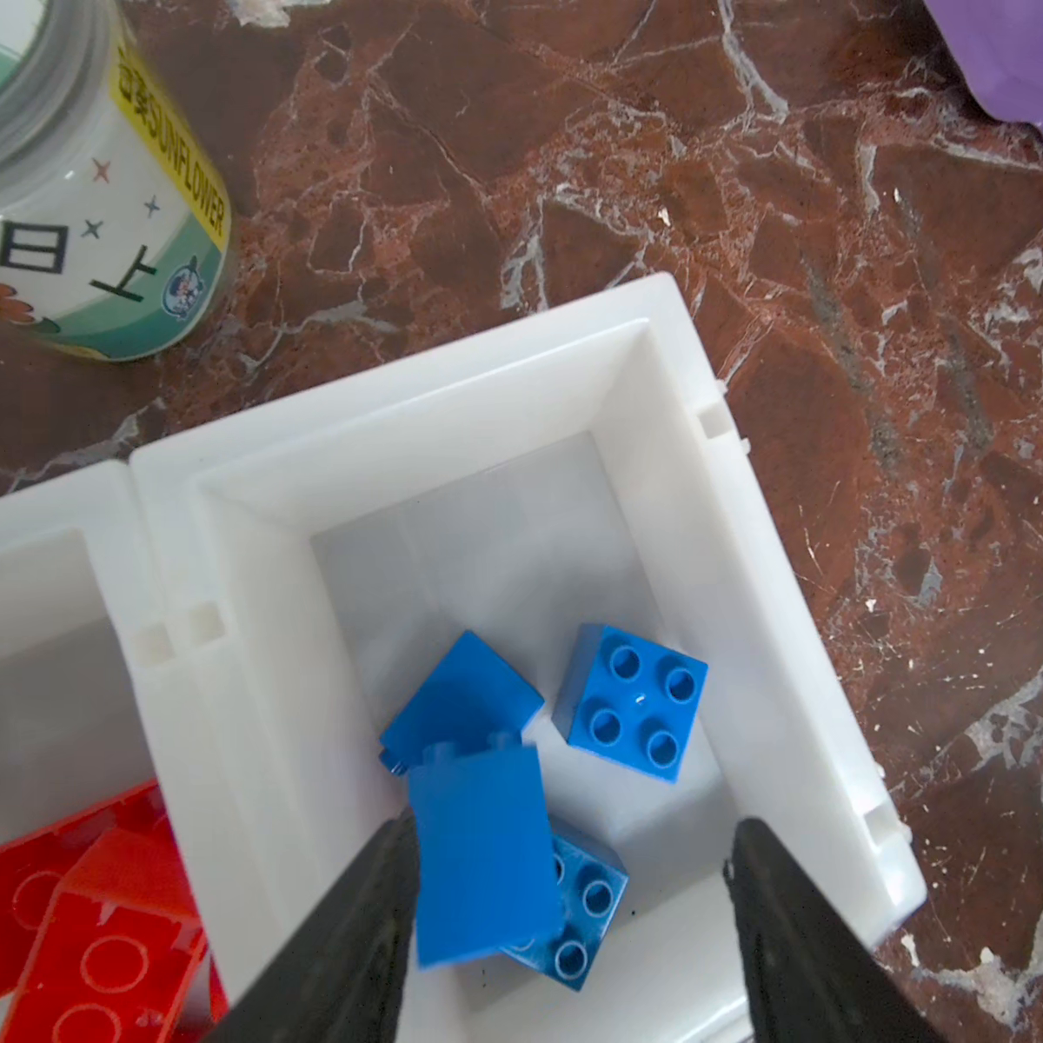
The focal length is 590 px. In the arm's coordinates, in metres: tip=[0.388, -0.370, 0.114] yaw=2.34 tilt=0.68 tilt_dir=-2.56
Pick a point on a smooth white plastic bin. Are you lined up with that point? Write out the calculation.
Smooth white plastic bin: pixel (511, 487)
Going straight down, the gripper lands at: (545, 783)
Gap right in the image ≈ -0.007 m
Gap up in the image ≈ 0.079 m
Image right, in the arm's axes = (cos(yaw), sin(yaw)) = (cos(2.34), sin(2.34)) = (-0.696, 0.718)
Image up, in the arm's axes = (-sin(yaw), cos(yaw)) = (-0.718, -0.696)
Move = gap right × image right + gap up × image up = -0.007 × (-0.696, 0.718) + 0.079 × (-0.718, -0.696) = (-0.052, -0.060) m
Goal = tip + move = (0.388, -0.370) + (-0.052, -0.060) = (0.336, -0.430) m
Distance to move = √((-0.052)² + (-0.060)²) = 0.079 m
Lined up (within 0.02 m)? 0.079 ≥ 0.02, so no
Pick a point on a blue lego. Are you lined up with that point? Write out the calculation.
Blue lego: pixel (488, 903)
Going straight down, the gripper lands at: (545, 783)
Gap right in the image ≈ -0.012 m
Gap up in the image ≈ -0.023 m
Image right, in the arm's axes = (cos(yaw), sin(yaw)) = (cos(2.34), sin(2.34)) = (-0.696, 0.718)
Image up, in the arm's axes = (-sin(yaw), cos(yaw)) = (-0.718, -0.696)
Move = gap right × image right + gap up × image up = -0.012 × (-0.696, 0.718) + (-0.023) × (-0.718, -0.696) = (0.025, 0.007) m
Goal = tip + move = (0.388, -0.370) + (0.025, 0.007) = (0.413, -0.363) m
Distance to move = √(0.025² + 0.007²) = 0.026 m
Lined up (within 0.02 m)? 0.026 ≥ 0.02, so no
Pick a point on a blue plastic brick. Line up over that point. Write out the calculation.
Blue plastic brick: pixel (633, 686)
Going straight down, the gripper lands at: (545, 783)
Gap right in the image ≈ 0.025 m
Gap up in the image ≈ 0.020 m
Image right, in the arm's axes = (cos(yaw), sin(yaw)) = (cos(2.34), sin(2.34)) = (-0.696, 0.718)
Image up, in the arm's axes = (-sin(yaw), cos(yaw)) = (-0.718, -0.696)
Move = gap right × image right + gap up × image up = 0.025 × (-0.696, 0.718) + 0.020 × (-0.718, -0.696) = (-0.032, 0.004) m
Goal = tip + move = (0.388, -0.370) + (-0.032, 0.004) = (0.356, -0.366) m
Distance to move = √((-0.032)² + 0.004²) = 0.032 m
Lined up before moving (within 0.02 m)? 0.032 ≥ 0.02, so no
